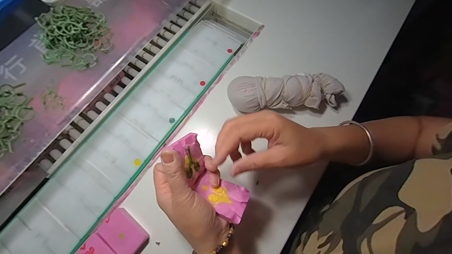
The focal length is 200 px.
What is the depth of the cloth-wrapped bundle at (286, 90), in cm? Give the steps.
Edge pixels: (227, 94), (344, 89)
Physical size: about 21.2 cm
Size in pixels = sqrt((344 - 227)^2 + (94 - 89)^2) = 117 px
Distance from the camera = focal length * physical size / size in pixels = 200 * 21.2 / 117 = 36.2 cm
